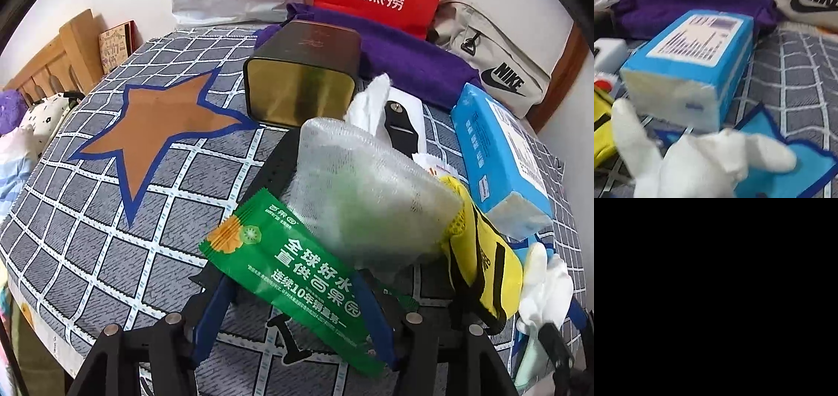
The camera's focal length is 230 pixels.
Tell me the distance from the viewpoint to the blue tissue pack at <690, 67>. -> Roughly 17.9 centimetres
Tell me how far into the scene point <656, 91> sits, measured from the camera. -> Roughly 18.9 centimetres
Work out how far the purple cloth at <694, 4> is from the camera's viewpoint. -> Roughly 48.5 centimetres
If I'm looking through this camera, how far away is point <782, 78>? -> Roughly 27.0 centimetres
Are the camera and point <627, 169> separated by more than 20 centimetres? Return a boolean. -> False
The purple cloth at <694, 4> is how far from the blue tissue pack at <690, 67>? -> Roughly 36.2 centimetres
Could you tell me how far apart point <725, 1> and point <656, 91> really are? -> Roughly 35.9 centimetres
